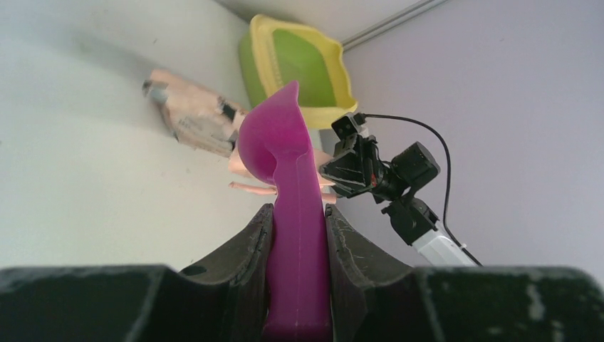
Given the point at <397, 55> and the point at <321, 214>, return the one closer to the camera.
Looks like the point at <321, 214>.

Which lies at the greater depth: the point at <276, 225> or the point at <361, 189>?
The point at <361, 189> is further.

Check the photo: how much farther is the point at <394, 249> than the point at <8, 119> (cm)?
55.7 centimeters behind.

